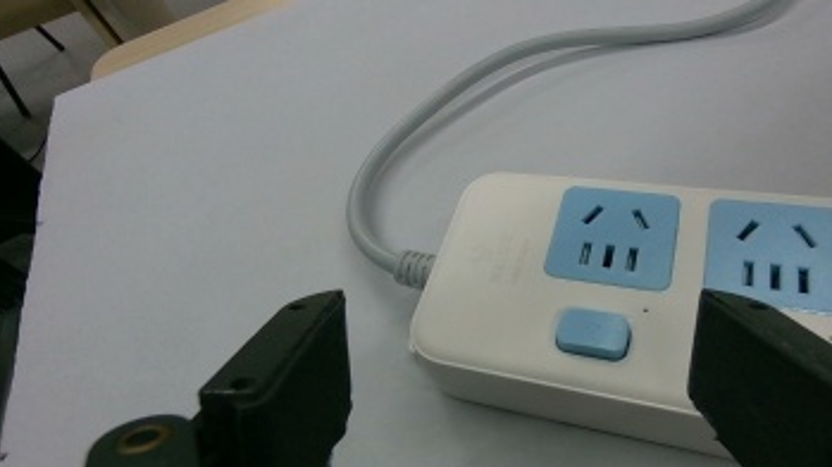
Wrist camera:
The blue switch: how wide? 1.7 centimeters
